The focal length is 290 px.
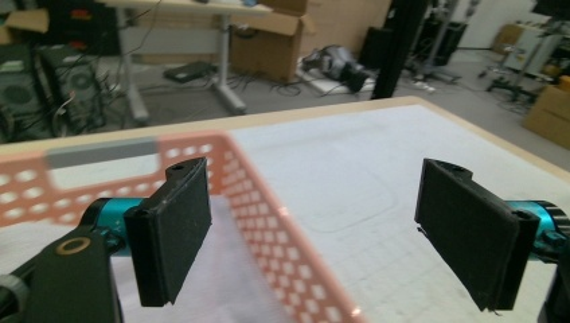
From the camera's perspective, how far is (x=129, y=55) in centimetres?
167.0

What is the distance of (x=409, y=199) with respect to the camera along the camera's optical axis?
1.245 ft

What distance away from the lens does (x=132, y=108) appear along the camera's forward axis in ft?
5.357

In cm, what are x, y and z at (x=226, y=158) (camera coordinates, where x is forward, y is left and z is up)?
(27.7, 5.6, 0.3)

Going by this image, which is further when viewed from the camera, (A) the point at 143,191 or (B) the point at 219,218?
(B) the point at 219,218

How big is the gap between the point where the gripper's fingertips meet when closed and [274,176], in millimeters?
262

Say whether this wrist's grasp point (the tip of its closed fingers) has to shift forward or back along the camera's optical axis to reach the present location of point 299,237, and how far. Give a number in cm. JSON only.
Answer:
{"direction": "forward", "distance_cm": 7.8}

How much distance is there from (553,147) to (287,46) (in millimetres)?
2181

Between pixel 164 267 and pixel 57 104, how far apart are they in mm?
1655

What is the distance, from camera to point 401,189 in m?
0.395

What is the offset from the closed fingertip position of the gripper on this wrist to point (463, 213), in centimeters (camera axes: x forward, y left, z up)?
(-3.5, -3.9, -0.7)

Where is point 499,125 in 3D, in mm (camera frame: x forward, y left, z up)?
(2427, -1796, 298)

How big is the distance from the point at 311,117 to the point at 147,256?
20.58 inches

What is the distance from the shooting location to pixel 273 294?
244mm

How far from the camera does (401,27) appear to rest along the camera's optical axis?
4.423 feet

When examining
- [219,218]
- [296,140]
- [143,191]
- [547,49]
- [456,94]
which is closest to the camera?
[143,191]

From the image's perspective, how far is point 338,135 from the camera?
1.619 ft

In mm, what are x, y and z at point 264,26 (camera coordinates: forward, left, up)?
(2152, 157, 999)

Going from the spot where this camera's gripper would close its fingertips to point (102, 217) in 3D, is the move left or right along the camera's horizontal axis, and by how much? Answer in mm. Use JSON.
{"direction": "left", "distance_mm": 57}

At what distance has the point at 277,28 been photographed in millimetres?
2157

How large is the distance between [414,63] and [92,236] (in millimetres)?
3821

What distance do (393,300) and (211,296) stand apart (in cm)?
15.7

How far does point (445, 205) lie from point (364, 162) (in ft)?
1.179

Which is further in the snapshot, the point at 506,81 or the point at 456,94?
the point at 506,81

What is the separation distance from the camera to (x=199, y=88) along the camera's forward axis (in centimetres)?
211.1

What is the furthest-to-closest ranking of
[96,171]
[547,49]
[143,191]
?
[547,49]
[96,171]
[143,191]

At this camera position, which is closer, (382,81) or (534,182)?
(534,182)
